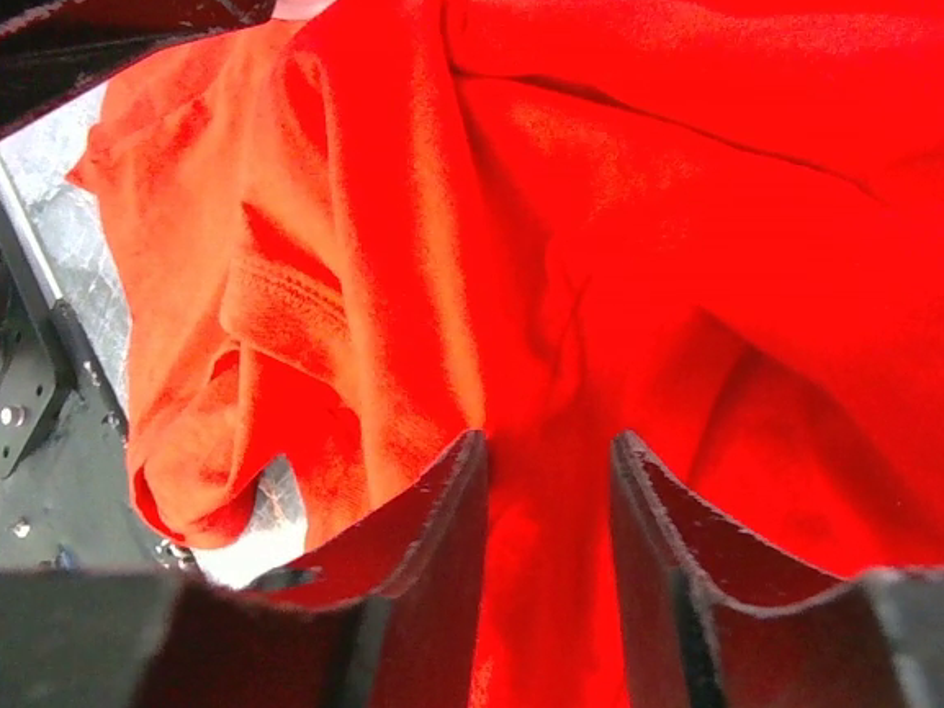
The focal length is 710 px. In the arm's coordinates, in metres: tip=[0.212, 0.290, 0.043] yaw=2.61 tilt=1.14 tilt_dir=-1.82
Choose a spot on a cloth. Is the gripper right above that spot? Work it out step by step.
Cloth: at (805, 221)
Spot straight below the gripper: (584, 446)
Offset right in the image: about 0.053 m
Offset up in the image: about 0.043 m
Image right, in the arm's axes = (cos(yaw), sin(yaw)) = (cos(2.61), sin(2.61)) = (-0.862, 0.507)
Image up, in the arm's axes = (-sin(yaw), cos(yaw)) = (-0.507, -0.862)
Move = offset right * image right + offset up * image up = 0.053 * (-0.862, 0.507) + 0.043 * (-0.507, -0.862) = (-0.067, -0.010) m
Goal = tip + move = (0.212, 0.290) + (-0.067, -0.010) = (0.145, 0.280) m
Distance to move = sqrt((-0.067)^2 + (-0.010)^2) = 0.068 m
Lined up (within 0.02 m)? 0.068 >= 0.02, so no
